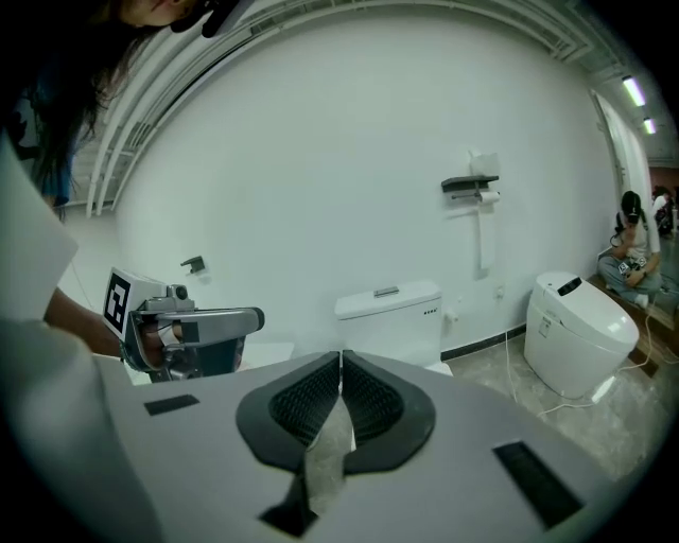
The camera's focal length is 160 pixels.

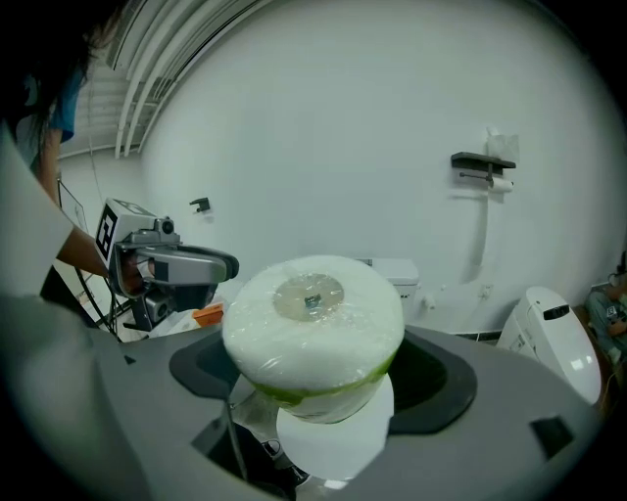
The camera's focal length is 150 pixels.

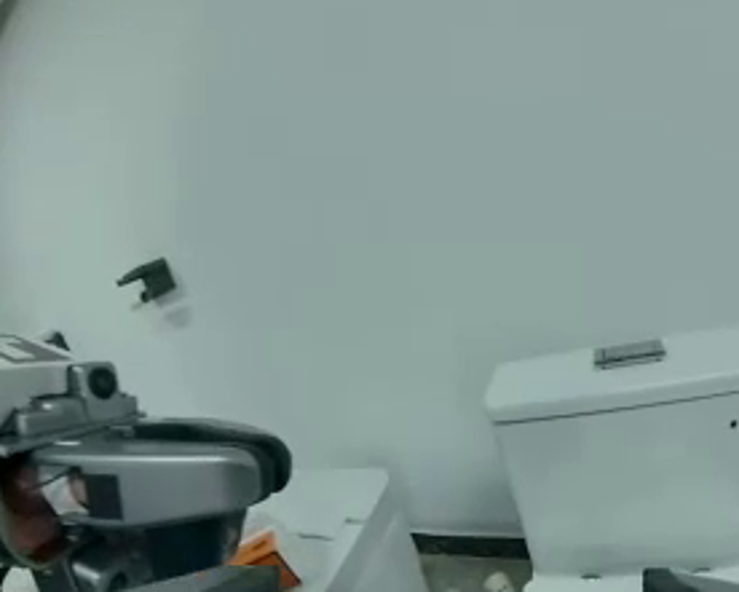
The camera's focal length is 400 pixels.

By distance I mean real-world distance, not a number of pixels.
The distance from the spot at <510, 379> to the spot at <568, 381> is 8.6 cm.
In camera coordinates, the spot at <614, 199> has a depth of 62.2 cm.
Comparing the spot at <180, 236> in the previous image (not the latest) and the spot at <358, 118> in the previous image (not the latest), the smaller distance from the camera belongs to the spot at <358, 118> in the previous image (not the latest).
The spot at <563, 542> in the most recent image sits 46.6 cm from the camera.
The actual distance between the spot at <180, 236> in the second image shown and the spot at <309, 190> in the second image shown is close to 183.1 cm.
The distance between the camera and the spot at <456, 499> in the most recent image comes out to 99.4 cm.
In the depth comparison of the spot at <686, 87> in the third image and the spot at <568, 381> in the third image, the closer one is the spot at <568, 381> in the third image.
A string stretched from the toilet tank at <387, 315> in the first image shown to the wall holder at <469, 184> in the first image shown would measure 73.7 cm.
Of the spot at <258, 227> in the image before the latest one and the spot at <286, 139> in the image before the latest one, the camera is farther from the spot at <258, 227> in the image before the latest one.
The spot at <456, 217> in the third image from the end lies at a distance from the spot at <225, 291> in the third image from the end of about 151.1 cm.
